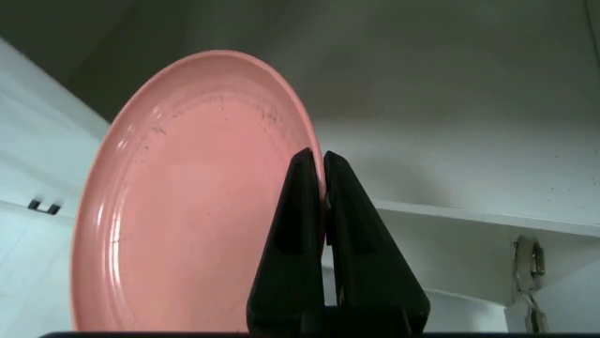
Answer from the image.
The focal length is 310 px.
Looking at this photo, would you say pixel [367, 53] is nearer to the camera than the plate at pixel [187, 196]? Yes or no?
no
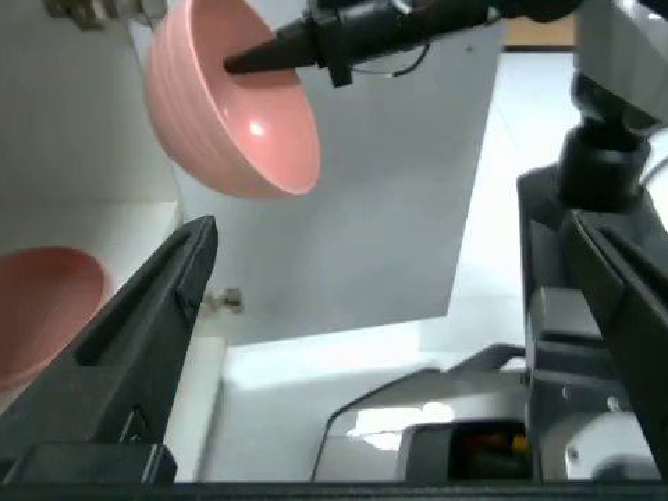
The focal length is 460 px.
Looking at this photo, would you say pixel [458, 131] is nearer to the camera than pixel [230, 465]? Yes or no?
yes
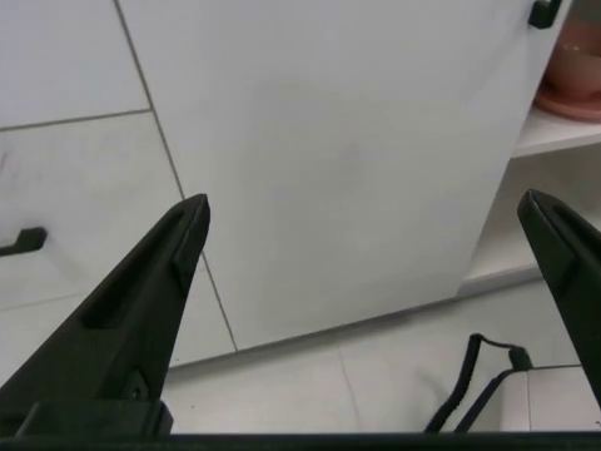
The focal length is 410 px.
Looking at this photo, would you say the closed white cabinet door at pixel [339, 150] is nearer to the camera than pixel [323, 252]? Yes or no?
yes
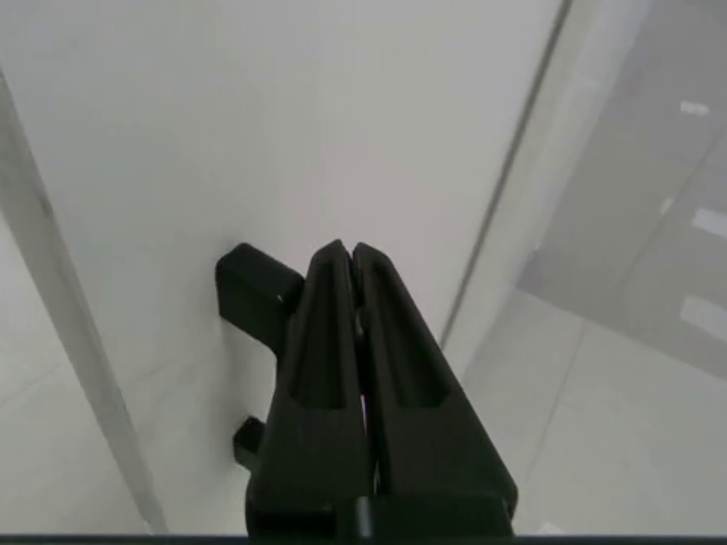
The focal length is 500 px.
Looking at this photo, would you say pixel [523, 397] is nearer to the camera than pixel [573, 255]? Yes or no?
yes
